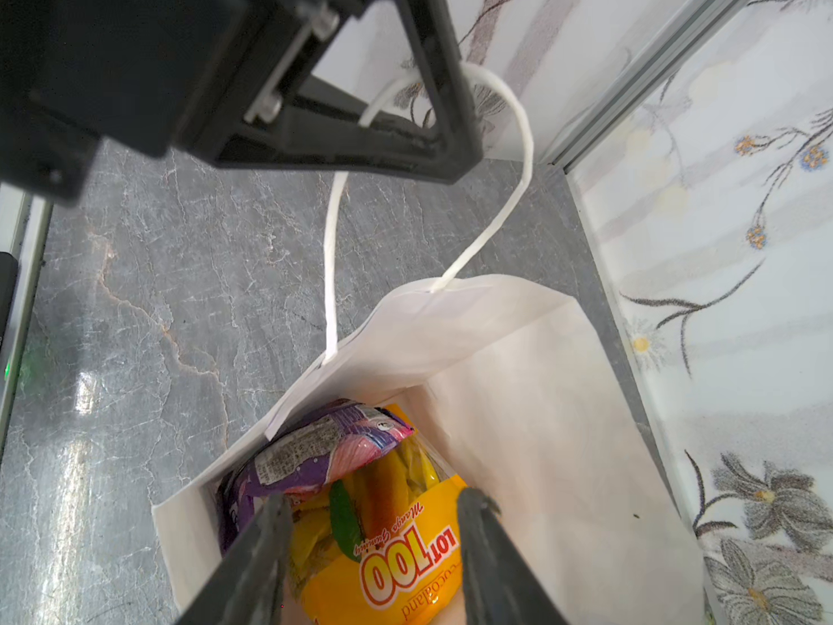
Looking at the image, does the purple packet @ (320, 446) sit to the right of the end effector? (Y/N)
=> N
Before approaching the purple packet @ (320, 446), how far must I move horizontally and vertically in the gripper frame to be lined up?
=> left: 3 centimeters, down: 11 centimeters
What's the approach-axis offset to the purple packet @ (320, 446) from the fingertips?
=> 12 centimeters
